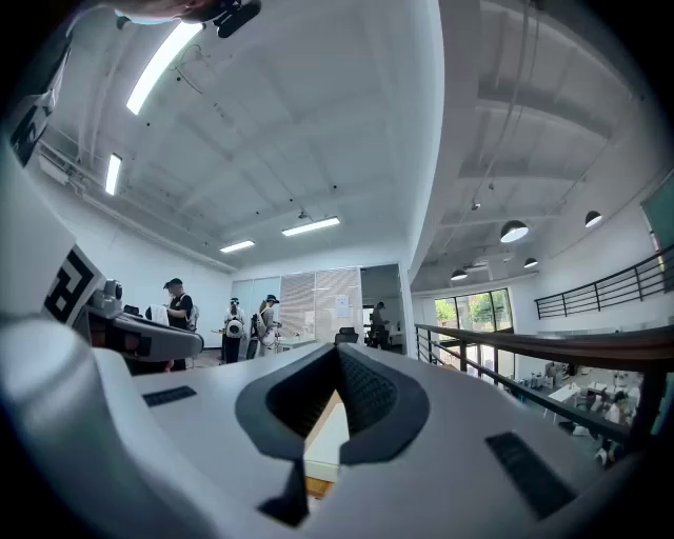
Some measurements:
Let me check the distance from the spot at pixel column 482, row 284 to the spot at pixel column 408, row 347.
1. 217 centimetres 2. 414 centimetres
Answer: 2. 414 centimetres
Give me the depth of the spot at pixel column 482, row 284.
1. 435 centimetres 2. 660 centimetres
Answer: 1. 435 centimetres
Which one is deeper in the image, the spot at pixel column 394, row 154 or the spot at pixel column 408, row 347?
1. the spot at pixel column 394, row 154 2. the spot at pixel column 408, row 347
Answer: 2. the spot at pixel column 408, row 347
